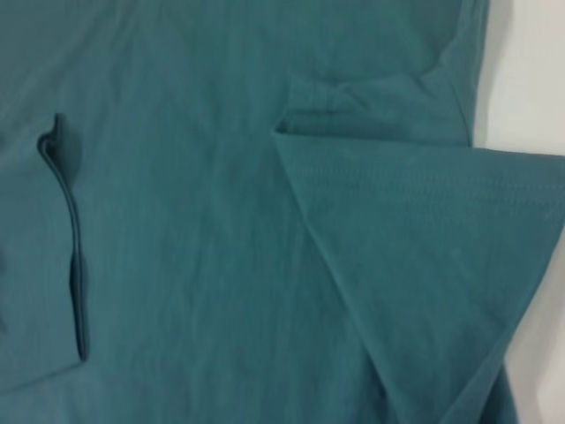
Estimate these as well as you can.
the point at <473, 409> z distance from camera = 201 millimetres.
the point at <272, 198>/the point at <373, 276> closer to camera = The point at <373, 276>.
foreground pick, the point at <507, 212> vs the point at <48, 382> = The point at <507, 212>.
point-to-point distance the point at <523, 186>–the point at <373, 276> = 73 millimetres.
